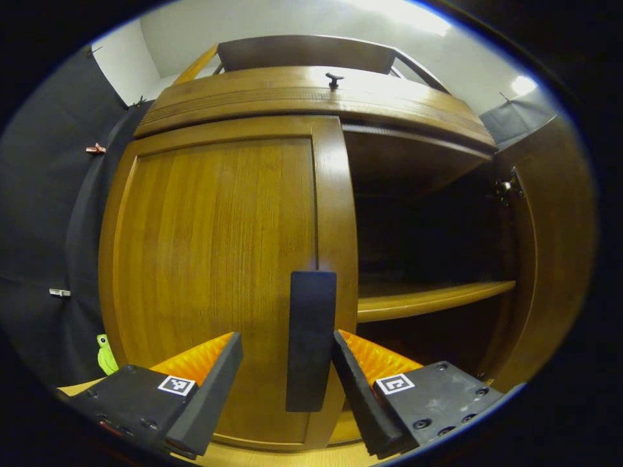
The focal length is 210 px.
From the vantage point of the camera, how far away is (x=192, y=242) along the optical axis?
0.164 m

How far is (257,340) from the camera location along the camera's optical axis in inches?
6.05

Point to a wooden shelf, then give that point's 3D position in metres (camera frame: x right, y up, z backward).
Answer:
(427, 298), at (0.137, -0.082, -0.203)

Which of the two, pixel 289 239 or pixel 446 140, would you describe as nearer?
pixel 289 239

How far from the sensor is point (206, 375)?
0.071 metres

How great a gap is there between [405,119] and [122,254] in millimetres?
373

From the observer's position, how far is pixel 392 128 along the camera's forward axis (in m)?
0.214

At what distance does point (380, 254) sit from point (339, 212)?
38.6 centimetres

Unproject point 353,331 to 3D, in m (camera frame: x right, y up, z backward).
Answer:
(0.038, -0.094, -0.157)

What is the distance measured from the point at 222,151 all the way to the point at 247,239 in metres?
0.107

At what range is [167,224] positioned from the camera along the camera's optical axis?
0.540ft

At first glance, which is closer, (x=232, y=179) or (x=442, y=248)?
(x=232, y=179)

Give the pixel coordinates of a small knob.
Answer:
(334, 80)

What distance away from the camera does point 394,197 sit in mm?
520

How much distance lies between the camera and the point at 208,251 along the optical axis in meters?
0.164

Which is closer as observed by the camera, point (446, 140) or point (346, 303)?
point (346, 303)

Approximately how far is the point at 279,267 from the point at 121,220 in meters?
0.187

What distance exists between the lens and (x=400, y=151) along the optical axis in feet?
0.836

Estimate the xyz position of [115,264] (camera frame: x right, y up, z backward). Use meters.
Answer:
(-0.206, -0.037, -0.144)
